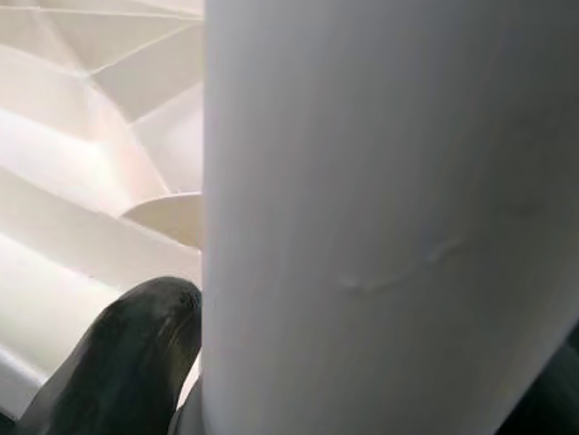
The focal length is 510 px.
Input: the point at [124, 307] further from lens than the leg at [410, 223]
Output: yes
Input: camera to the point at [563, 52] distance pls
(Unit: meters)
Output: 0.044 meters
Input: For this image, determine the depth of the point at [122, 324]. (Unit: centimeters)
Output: 6.8 centimeters
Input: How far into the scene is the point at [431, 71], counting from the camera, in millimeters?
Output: 46 millimeters
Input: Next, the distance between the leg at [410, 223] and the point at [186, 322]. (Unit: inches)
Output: 1.5 inches
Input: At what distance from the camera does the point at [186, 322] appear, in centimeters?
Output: 7.4 centimeters
